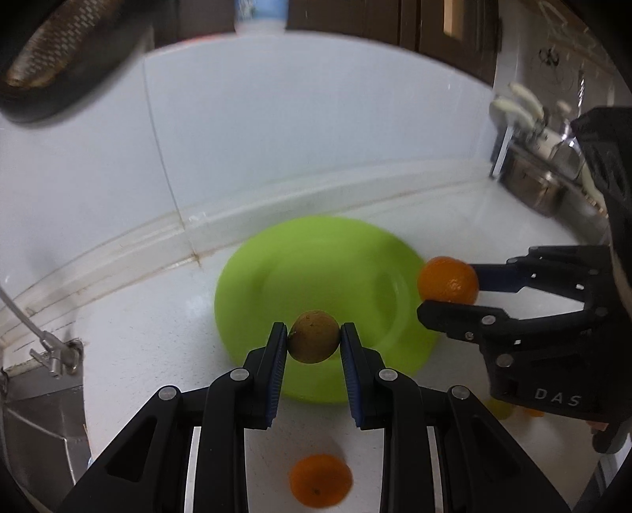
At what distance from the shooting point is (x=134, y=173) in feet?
0.605

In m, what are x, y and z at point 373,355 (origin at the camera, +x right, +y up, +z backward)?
(0.023, -0.034, -0.089)

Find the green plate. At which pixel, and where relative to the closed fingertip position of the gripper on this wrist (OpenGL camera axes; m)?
(324,284), offset (0.011, 0.018, -0.113)

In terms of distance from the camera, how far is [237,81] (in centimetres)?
17.6

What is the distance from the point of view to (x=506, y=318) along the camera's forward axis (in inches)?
3.06

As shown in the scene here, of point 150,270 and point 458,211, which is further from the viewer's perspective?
point 458,211

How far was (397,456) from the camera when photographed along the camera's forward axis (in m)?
0.041

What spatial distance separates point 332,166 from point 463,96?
1.010 ft

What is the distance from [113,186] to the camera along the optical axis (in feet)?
0.583

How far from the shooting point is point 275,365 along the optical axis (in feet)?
0.278

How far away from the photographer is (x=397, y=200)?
1.222ft

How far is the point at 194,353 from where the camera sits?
0.192 meters

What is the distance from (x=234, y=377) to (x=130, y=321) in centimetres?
22.4

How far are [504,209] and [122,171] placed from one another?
2.101 feet

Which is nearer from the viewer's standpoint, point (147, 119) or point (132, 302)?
point (147, 119)

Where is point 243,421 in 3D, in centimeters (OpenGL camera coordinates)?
(-2.1, -4.7, -6.1)

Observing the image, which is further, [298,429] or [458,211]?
[458,211]

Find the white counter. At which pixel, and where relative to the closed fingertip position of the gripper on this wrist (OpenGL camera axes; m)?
(157,336), offset (-0.156, -0.034, -0.070)

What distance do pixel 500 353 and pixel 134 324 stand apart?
30.3 centimetres
